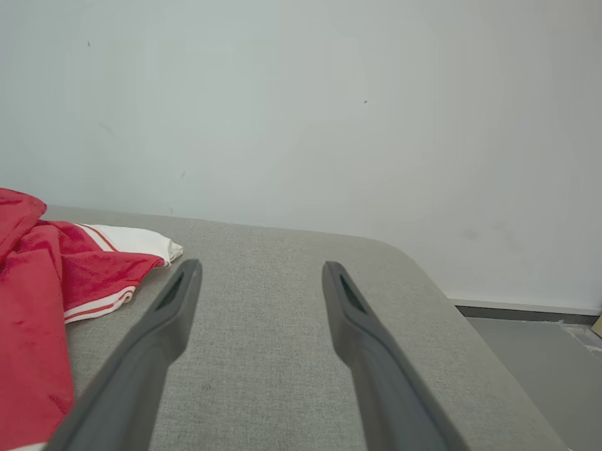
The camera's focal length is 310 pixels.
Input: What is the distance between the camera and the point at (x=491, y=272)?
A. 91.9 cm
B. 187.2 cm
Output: A
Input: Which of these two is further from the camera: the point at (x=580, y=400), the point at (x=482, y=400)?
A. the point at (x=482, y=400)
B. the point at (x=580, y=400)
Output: B
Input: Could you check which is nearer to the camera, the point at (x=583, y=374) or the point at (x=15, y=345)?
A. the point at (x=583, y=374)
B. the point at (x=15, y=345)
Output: B
